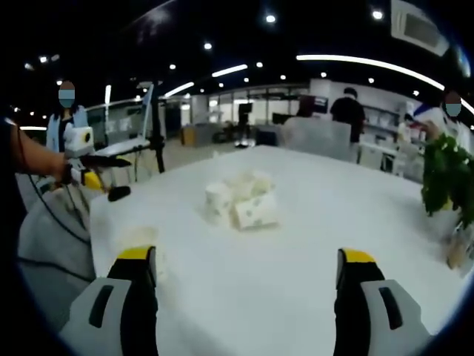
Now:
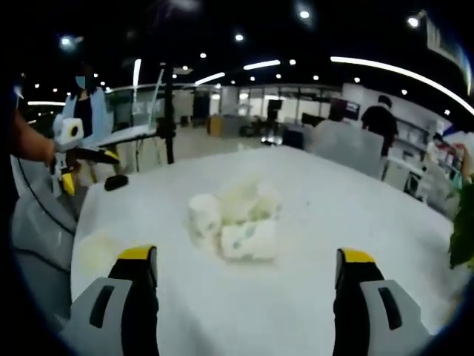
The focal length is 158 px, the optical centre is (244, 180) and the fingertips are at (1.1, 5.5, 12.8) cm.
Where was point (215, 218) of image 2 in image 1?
[227, 198]
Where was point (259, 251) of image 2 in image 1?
[266, 217]
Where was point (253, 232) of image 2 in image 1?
[259, 202]
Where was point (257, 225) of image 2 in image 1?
[260, 198]
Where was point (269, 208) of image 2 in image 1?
[265, 187]
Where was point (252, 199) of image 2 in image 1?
[251, 181]
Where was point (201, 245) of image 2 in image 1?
[219, 222]
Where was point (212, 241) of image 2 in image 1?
[228, 216]
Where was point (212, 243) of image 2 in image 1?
[229, 218]
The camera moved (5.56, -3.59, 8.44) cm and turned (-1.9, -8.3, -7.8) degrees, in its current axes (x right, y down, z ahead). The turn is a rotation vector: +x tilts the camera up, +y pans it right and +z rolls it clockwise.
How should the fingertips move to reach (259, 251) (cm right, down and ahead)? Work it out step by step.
Same point in image 1: (266, 217)
Lens distortion: too large to triangulate
Estimated depth ≈ 21.9 cm
Right of the camera ≈ 2.2 cm
Down from the camera ≈ 10.8 cm
Offset = (right, down, depth) - fingertips = (2.2, 10.8, 21.9) - (1.1, 5.5, 12.8) = (1.1, 5.3, 9.1) cm
If I closed now, would that point be between the fingertips? no
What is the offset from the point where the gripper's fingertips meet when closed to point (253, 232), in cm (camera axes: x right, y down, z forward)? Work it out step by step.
Same point in image 1: (259, 202)
Lens distortion: too large to triangulate
Estimated depth ≈ 22.1 cm
Right of the camera ≈ 1.3 cm
Down from the camera ≈ 7.6 cm
Offset = (right, down, depth) - fingertips = (1.3, 7.6, 22.1) - (1.1, 5.5, 12.8) = (0.2, 2.1, 9.3) cm
If I closed now, would that point be between the fingertips? no
